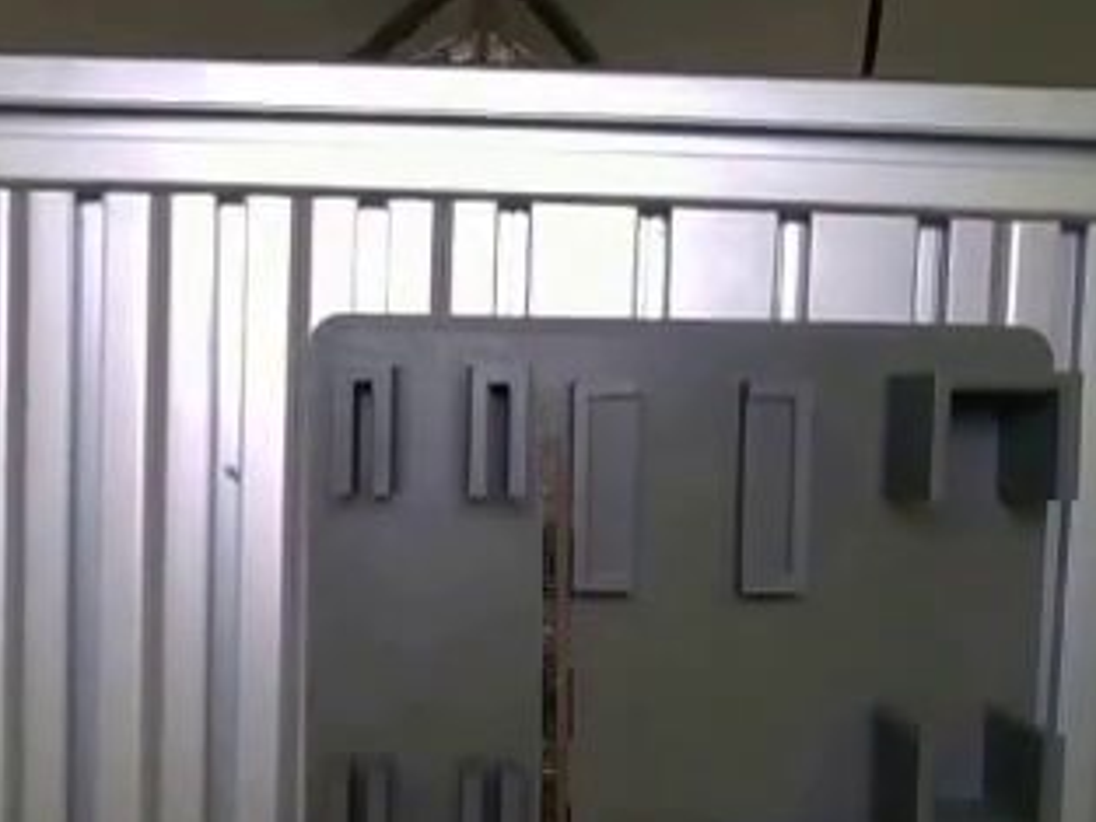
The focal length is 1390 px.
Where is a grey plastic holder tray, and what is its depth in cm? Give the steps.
Pixel: (817, 764)
Endpoints: (310, 697), (1038, 708)
Apparent span = √((1038 − 310)² + (708 − 697)²) = 728 px
True span ≈ 20.5 cm
Depth = focal length × true span ÷ apparent span = 1390 × 20.5 ÷ 728 = 39.1 cm
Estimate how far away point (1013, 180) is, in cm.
38.5
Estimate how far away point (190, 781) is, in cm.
39.6
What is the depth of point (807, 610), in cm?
38.5
